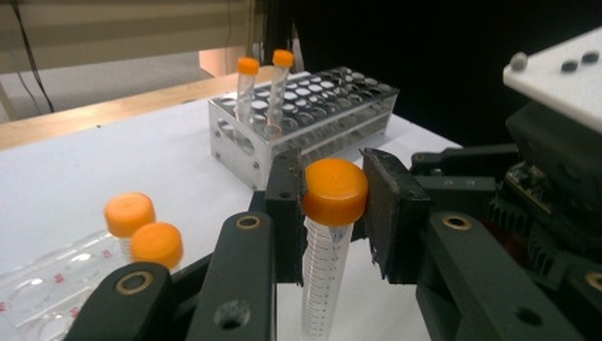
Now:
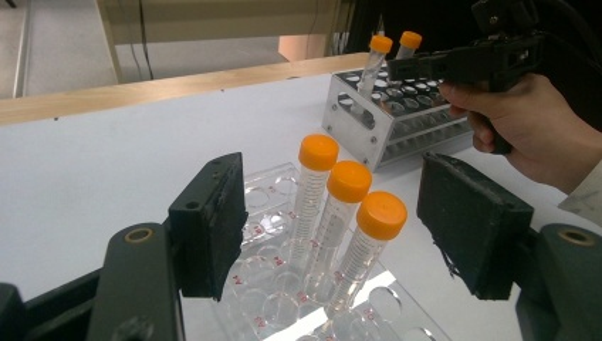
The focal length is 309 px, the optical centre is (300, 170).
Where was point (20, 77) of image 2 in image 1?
out of view
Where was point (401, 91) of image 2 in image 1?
[281, 111]
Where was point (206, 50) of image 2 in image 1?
[119, 71]
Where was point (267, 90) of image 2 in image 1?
[153, 120]
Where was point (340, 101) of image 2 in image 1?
[221, 127]
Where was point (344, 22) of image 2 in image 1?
[261, 32]
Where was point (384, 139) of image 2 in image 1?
[264, 164]
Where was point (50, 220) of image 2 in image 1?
out of view
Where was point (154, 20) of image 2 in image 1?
[41, 45]
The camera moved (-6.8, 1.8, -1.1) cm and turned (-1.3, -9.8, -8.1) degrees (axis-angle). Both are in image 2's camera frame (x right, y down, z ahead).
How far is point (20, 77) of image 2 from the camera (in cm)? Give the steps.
In image 1: out of view, so can't triangulate
Depth by eye ≈ 169.1 cm
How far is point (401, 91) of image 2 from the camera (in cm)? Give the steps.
In image 1: (281, 111)
Lens distortion: small
Without the rotation = (281, 111) rotated by (1.3, 9.8, 8.1) degrees = (343, 105)
Parallax in x = 343 − 401 = -58 px
Pixels from centre = 343 − 300 = 43 px
Depth = (focal length × move right − pixels from centre × move ahead) ÷ parallax = (309 × (-6.8) − 43 × (-1.1)) ÷ (-58) = (-2101.2 − (-47.3)) ÷ (-58) = -2053.9 ÷ (-58) = 35.4 cm
